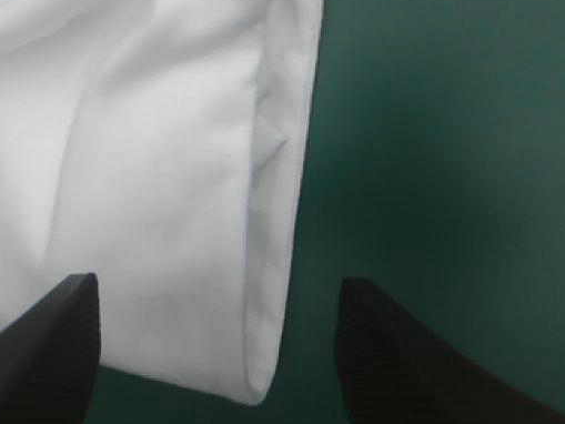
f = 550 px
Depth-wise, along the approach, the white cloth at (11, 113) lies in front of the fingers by 0.09 meters.
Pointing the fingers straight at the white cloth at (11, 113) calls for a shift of 0.08 meters left and 0.02 meters up.
